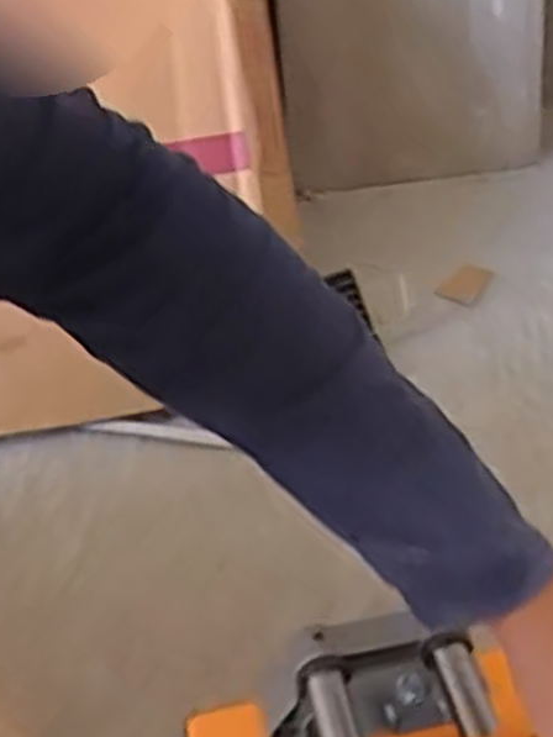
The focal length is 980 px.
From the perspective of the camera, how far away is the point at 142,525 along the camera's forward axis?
704 millimetres

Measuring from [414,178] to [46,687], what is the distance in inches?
27.58

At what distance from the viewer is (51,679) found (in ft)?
2.019

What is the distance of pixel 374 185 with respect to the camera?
1.094 m

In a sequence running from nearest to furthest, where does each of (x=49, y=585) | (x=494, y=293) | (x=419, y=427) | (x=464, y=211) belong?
(x=419, y=427) → (x=49, y=585) → (x=494, y=293) → (x=464, y=211)

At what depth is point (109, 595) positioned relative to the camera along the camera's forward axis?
26.00 inches

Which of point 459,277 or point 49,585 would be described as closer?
point 49,585

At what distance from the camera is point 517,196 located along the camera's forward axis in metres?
1.088

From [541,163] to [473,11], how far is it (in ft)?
0.643

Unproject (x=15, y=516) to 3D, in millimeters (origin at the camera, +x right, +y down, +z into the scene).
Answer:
(-183, 102, 707)

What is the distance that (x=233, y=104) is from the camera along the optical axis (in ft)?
2.603

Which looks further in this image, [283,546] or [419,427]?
[283,546]

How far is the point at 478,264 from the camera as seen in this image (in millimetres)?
990

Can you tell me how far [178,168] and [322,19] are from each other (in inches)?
25.33

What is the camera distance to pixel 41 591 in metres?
0.665

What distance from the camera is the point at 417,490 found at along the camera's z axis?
1.281 ft

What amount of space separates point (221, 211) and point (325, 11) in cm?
65.3

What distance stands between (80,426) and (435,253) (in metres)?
0.425

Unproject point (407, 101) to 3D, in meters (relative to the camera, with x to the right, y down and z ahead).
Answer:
(0.145, -0.294, 1.049)

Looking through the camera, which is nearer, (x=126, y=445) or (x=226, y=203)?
(x=226, y=203)

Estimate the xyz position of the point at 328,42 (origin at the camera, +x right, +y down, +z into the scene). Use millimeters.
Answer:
(54, -335, 976)

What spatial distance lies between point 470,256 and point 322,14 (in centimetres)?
29.2

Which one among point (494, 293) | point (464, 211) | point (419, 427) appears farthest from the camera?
point (464, 211)
